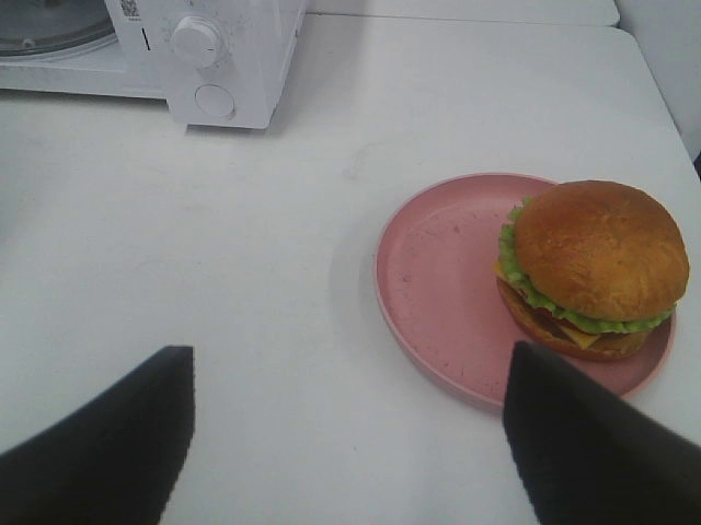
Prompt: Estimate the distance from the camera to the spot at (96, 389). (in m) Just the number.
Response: 0.367

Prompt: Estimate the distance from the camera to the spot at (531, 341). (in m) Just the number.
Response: 0.378

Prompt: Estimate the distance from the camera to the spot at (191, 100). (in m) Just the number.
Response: 0.503

